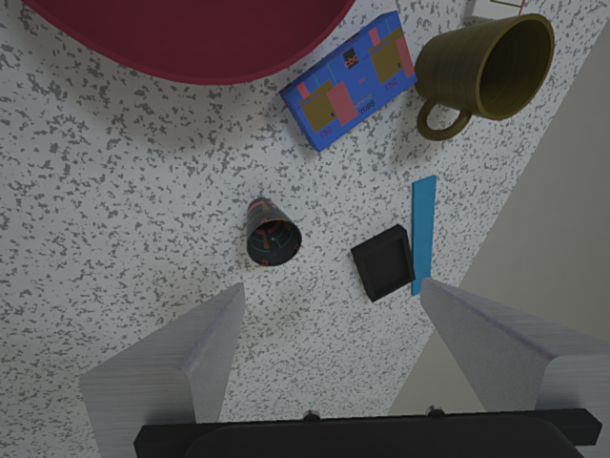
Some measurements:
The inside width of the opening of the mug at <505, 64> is 6.4 centimetres.
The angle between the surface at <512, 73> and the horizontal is 86 degrees.
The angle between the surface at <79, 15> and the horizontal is 69 degrees.
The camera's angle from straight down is 35 degrees.
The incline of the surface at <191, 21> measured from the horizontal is 45 degrees.
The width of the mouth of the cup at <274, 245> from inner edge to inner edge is 4.8 centimetres.
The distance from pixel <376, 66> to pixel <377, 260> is 23.4 centimetres.
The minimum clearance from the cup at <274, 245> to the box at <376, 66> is 6.4 centimetres.
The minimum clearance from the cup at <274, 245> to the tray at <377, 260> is 11.4 centimetres.
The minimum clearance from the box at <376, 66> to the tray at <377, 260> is 14.8 centimetres.
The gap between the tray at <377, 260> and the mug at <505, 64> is 12.4 centimetres.
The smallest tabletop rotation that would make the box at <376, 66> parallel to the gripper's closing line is 31 degrees.
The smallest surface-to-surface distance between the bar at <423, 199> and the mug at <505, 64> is 7.6 centimetres.
